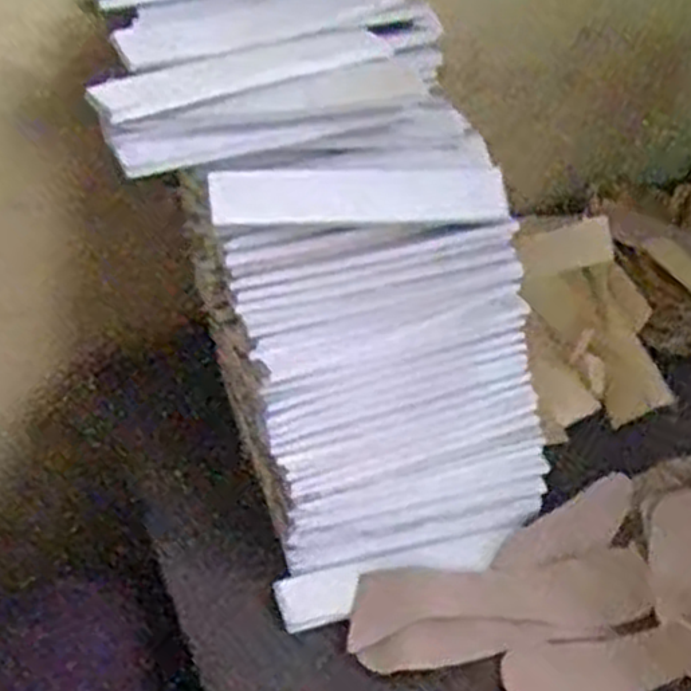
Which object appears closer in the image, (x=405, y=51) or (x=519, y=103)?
(x=405, y=51)

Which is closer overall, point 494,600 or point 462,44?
point 494,600

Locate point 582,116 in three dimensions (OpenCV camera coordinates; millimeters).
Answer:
(128, -123, 533)

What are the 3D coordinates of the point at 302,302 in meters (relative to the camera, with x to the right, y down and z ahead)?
(-0.015, -0.015, 0.357)

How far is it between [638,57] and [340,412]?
295 millimetres

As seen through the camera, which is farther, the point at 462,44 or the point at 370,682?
the point at 462,44

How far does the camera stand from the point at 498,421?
397mm

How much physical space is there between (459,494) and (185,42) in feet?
0.660

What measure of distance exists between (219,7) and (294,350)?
12.4cm

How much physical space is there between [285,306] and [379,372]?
0.153ft

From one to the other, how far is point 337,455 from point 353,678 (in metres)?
0.085

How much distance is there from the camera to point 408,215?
0.361 m

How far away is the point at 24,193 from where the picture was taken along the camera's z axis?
1.500 feet

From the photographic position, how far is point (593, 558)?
15.76 inches

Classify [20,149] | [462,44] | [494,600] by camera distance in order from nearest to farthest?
[494,600], [20,149], [462,44]

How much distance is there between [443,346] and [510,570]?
0.098 m

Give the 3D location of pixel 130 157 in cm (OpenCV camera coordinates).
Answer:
(-6.9, -6.1, 32.5)

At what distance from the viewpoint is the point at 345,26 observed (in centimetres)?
37.3

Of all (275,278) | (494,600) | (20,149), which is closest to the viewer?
(275,278)

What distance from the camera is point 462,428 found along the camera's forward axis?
0.394 m

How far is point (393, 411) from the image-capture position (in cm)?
38.3

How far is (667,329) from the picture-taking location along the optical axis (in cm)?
47.7

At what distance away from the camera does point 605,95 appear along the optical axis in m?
0.538
